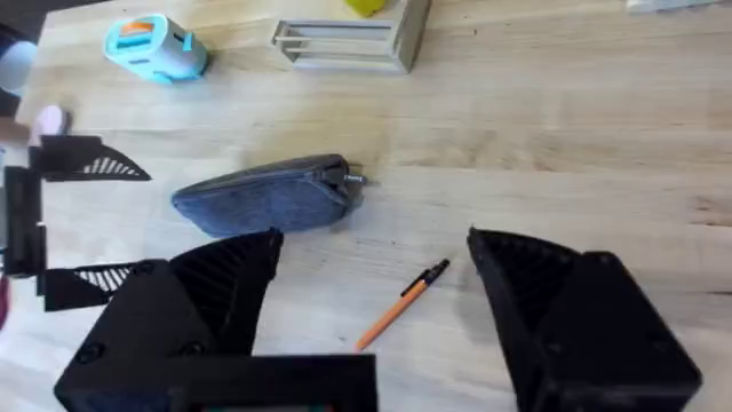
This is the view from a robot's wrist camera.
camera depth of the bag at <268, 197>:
489 millimetres
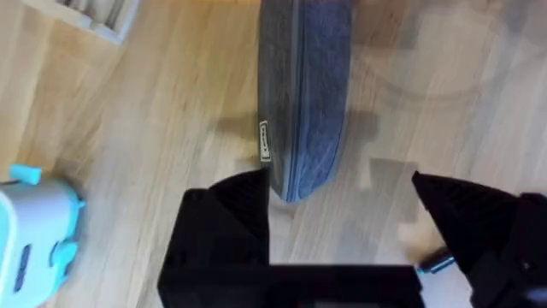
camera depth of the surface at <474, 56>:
307 millimetres
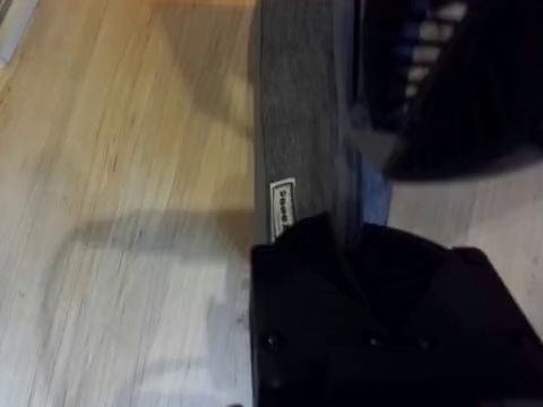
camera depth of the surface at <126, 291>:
257 millimetres
